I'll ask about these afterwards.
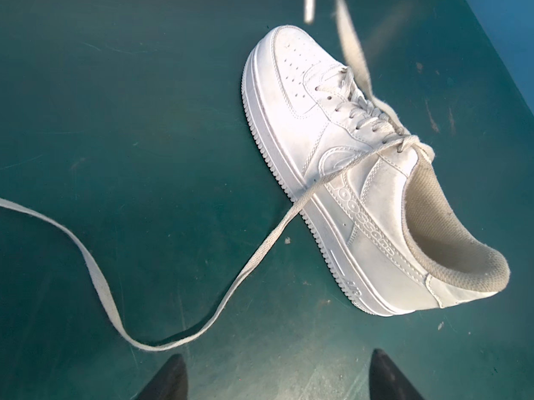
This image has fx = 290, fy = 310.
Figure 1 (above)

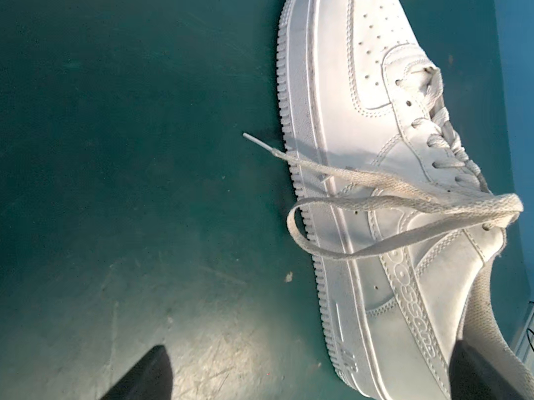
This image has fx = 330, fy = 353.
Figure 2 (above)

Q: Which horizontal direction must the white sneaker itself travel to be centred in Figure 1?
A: Left.
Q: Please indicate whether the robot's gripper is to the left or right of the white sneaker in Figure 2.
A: Left.
